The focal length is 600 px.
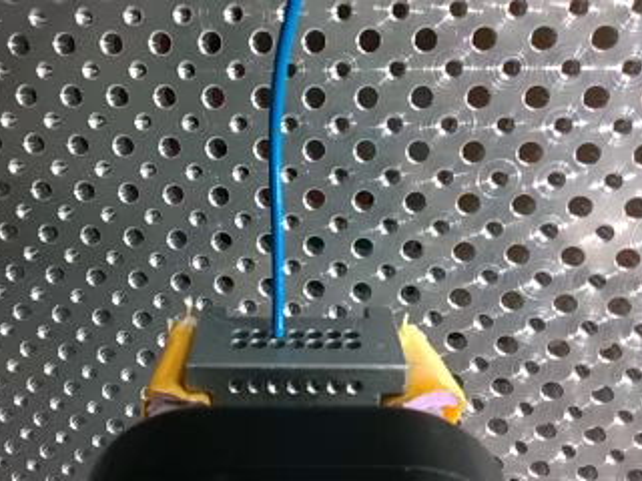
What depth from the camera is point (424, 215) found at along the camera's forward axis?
0.796 feet

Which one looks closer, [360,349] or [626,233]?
[360,349]

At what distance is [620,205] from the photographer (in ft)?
0.763

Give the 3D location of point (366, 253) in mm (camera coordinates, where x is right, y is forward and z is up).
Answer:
(19, 253, -5)

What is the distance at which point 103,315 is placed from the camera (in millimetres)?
280

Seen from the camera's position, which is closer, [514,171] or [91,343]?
[514,171]

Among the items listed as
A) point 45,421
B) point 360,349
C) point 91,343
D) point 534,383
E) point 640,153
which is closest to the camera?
point 360,349

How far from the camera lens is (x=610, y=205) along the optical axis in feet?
0.765

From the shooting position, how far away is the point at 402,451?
0.258ft

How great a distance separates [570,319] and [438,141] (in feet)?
0.297

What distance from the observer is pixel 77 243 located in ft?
0.871

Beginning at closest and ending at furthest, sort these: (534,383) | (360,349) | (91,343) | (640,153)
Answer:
(360,349)
(640,153)
(534,383)
(91,343)

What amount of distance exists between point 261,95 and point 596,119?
12.3cm

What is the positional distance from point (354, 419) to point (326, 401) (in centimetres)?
3.0

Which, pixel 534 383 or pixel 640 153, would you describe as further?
pixel 534 383

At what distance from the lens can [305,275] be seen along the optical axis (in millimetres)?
257

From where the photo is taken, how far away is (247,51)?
23.1 centimetres

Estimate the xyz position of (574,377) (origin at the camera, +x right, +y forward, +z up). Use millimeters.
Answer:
(105, 257, -57)

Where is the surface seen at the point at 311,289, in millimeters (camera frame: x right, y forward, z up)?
(-4, 263, -22)

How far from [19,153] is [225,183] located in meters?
0.092

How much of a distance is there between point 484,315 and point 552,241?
0.134 ft

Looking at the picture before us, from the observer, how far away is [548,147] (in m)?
0.229

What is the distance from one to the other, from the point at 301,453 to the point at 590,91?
19.5 centimetres
